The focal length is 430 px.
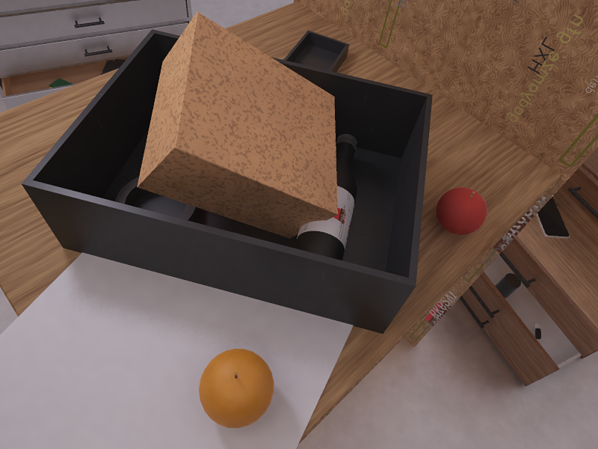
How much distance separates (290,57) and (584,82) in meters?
0.455

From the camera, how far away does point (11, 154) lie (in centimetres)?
60.1

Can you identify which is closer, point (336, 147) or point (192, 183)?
point (192, 183)

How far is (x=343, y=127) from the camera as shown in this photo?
0.649 meters

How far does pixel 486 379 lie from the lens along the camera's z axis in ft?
4.188

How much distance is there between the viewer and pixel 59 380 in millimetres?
435

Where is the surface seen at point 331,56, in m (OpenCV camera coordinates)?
(0.061, -0.317, 0.810)

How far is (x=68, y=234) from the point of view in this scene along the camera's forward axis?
0.492 meters

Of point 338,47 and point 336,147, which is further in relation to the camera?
point 338,47

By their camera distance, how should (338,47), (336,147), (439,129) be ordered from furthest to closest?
1. (338,47)
2. (439,129)
3. (336,147)

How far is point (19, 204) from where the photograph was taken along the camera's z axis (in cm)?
55.4

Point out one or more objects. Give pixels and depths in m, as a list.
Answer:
- box (241, 134): 0.439 m

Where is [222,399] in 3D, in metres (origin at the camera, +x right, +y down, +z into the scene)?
(-0.068, 0.156, 0.383)

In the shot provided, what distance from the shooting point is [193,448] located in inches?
16.22

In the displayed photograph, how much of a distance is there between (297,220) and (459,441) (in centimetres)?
99.1

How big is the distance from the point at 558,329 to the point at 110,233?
1306 mm

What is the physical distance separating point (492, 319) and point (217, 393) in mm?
1146

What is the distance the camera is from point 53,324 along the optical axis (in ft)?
1.534
